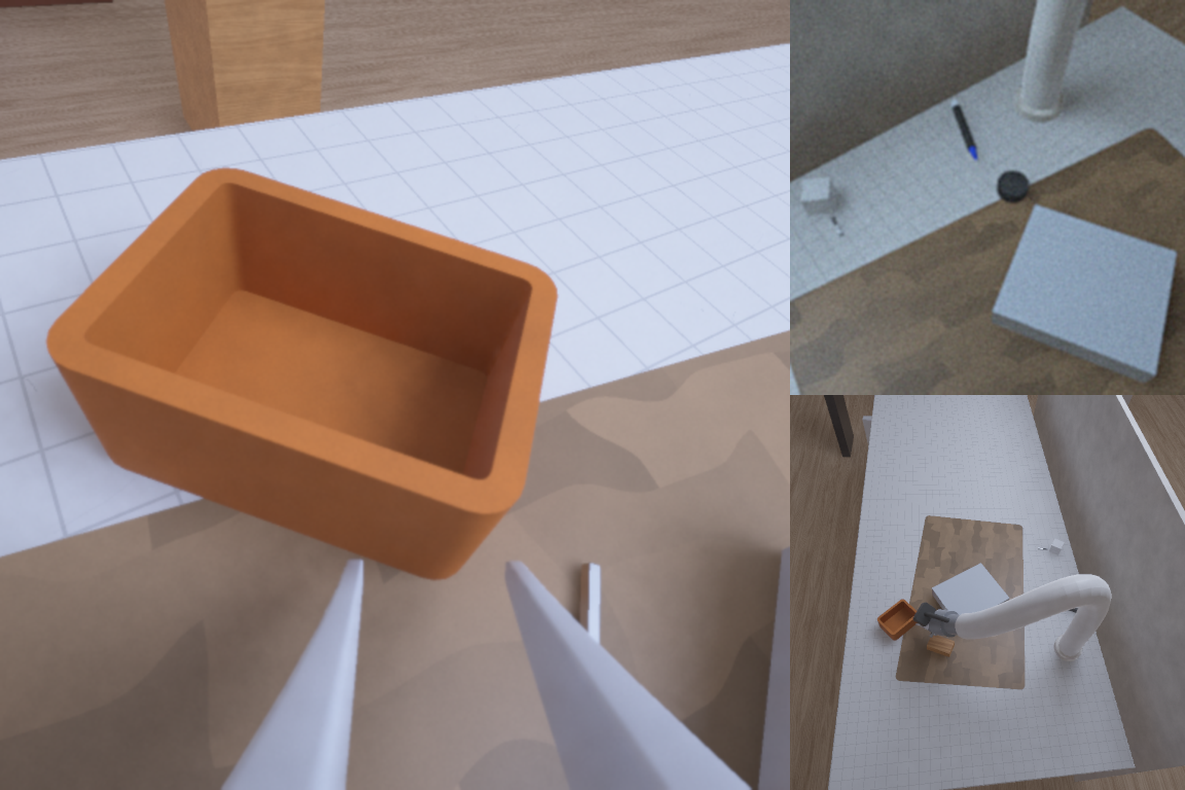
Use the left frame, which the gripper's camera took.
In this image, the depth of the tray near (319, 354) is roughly 179 mm.
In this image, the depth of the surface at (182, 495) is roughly 148 mm.
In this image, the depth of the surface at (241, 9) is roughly 1208 mm.
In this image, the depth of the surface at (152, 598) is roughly 131 mm.
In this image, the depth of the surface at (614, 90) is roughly 343 mm.
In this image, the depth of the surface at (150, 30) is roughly 1962 mm.
